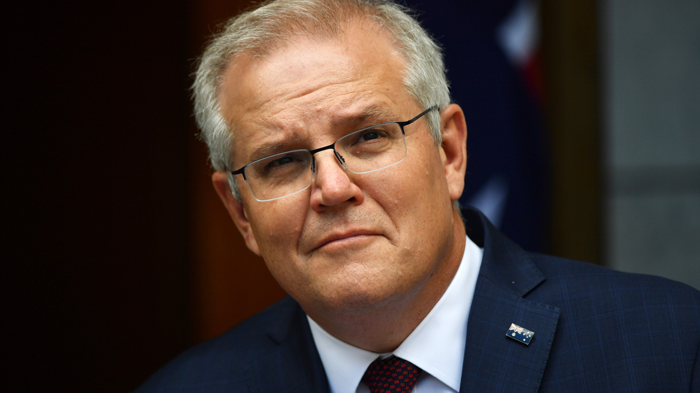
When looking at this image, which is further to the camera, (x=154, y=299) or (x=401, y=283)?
(x=154, y=299)

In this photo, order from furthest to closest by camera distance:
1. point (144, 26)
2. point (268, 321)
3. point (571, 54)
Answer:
point (571, 54) → point (144, 26) → point (268, 321)

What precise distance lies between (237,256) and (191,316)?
0.42m

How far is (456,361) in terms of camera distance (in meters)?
1.78

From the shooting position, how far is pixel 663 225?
3350mm

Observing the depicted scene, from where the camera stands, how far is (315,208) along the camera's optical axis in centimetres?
168

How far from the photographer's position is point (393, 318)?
1.80 m

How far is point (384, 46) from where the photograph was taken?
6.20ft

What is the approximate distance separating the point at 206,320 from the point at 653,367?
225 cm

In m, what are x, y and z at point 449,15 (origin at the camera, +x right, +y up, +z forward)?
(0.55, 0.99, 3.13)

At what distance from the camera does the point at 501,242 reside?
6.72 feet

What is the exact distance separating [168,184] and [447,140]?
1638 mm

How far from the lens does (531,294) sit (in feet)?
6.09

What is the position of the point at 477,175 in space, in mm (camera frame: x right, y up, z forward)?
(703, 114, 3160)

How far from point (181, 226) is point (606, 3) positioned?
2.77 metres

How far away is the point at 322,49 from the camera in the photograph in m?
1.80

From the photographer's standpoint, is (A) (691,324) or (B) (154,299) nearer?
(A) (691,324)

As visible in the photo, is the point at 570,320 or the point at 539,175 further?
the point at 539,175

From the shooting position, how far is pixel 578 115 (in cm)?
338

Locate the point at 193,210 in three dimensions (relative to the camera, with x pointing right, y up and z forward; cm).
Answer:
(-85, -8, 311)

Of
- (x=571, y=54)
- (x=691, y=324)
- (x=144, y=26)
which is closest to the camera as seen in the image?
(x=691, y=324)

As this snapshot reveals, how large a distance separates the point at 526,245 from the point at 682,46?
1.47 meters

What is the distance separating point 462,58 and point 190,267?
6.19ft
